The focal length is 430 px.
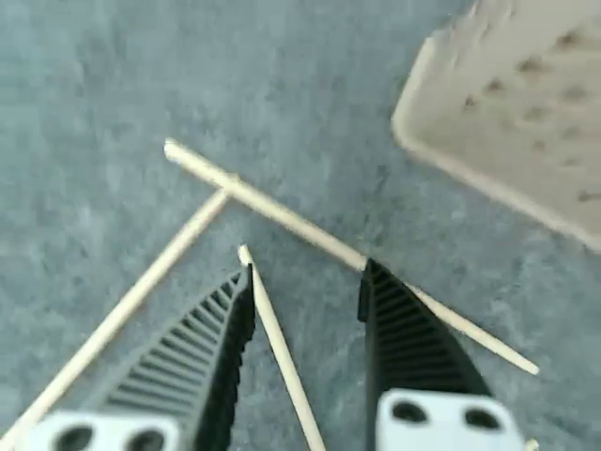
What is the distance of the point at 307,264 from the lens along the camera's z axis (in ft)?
0.548

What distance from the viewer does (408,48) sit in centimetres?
17.1

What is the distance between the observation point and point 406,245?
174 mm

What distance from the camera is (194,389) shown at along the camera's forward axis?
85mm

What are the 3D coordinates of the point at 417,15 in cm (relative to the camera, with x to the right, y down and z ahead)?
(4.9, -8.2, 17.1)

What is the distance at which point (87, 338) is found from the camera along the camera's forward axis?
6.17 inches

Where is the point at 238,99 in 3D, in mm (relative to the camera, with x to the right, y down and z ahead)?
(-21, -46, 161)

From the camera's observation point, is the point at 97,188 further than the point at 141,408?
Yes

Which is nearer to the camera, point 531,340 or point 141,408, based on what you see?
point 141,408

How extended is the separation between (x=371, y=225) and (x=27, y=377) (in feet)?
0.459

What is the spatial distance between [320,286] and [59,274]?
9.6cm

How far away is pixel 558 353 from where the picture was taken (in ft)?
0.616

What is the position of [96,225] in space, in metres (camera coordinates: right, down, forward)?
(-0.072, 0.001, 0.156)

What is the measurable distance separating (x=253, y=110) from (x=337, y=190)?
4.5 cm

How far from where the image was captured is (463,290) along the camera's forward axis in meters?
0.179

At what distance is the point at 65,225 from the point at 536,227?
0.616ft

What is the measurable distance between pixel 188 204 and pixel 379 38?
0.099 metres

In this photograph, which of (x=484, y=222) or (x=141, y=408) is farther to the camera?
(x=484, y=222)

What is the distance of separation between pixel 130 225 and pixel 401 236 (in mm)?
105

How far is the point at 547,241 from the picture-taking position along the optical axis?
0.184 m

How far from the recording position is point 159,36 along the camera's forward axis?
0.155 m
